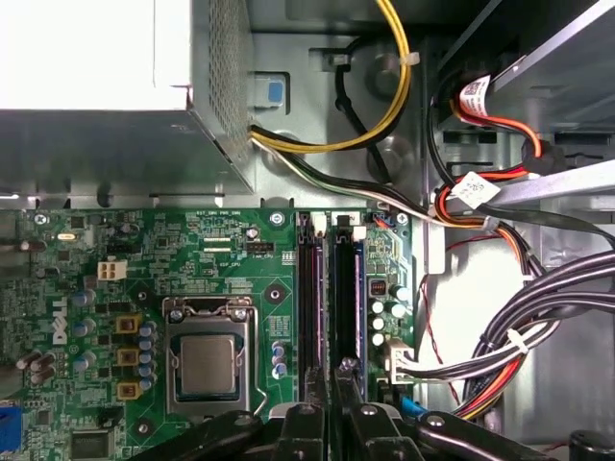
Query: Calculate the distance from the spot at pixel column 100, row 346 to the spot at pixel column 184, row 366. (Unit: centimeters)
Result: 5.0 cm
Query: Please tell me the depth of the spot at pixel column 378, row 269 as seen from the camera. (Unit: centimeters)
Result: 22.1 cm
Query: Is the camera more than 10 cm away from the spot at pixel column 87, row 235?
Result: yes
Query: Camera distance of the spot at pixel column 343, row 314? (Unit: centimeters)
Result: 21.0 cm
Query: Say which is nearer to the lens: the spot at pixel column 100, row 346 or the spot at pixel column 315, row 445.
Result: the spot at pixel column 315, row 445
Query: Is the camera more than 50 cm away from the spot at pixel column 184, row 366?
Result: no
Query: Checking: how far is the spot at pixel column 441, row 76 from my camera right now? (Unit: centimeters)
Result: 22.1 cm
